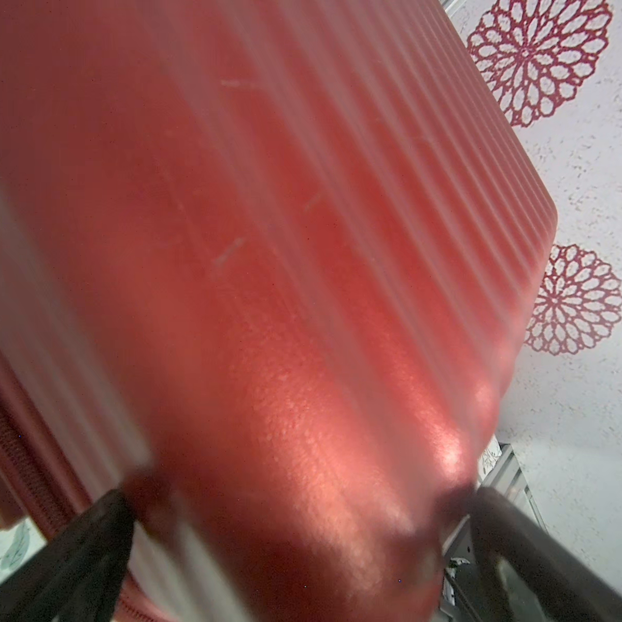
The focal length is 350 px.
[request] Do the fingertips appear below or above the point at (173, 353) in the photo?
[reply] below
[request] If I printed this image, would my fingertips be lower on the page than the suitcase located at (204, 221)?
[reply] yes
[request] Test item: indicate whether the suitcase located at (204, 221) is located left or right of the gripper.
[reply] left
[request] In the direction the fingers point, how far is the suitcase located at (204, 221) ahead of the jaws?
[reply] roughly 9 millimetres
